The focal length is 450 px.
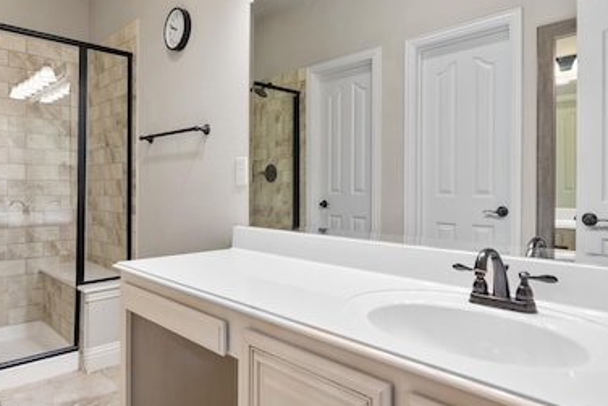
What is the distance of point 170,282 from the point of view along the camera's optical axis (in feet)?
4.08

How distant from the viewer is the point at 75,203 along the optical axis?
265 centimetres

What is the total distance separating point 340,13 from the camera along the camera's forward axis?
1561 millimetres

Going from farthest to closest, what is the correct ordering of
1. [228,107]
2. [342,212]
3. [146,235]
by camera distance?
[146,235] > [228,107] > [342,212]

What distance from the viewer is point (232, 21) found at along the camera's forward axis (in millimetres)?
1976

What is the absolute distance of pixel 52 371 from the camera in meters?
2.41

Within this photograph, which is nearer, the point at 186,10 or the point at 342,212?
the point at 342,212

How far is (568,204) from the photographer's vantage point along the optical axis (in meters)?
1.10

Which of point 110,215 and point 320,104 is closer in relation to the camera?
point 320,104

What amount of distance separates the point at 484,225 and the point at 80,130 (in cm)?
236

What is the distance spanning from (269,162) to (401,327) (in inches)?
38.8

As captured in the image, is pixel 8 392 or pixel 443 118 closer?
pixel 443 118

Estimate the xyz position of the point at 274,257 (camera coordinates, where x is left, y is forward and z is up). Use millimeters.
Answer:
(115, 1680, -204)

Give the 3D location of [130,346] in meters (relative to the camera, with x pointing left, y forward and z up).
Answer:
(0.59, 1.51, -0.49)

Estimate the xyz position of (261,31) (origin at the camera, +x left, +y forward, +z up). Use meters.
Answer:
(0.18, 1.84, 0.72)

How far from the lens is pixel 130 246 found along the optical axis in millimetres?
2786

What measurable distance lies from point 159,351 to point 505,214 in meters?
1.23

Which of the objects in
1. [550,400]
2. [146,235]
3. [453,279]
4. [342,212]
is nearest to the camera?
[550,400]

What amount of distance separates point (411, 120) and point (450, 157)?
18 centimetres

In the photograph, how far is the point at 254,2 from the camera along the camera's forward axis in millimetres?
1865

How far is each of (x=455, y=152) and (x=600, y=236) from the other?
0.41 metres

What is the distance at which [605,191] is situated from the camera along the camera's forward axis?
3.42 ft

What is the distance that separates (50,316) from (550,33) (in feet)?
9.61
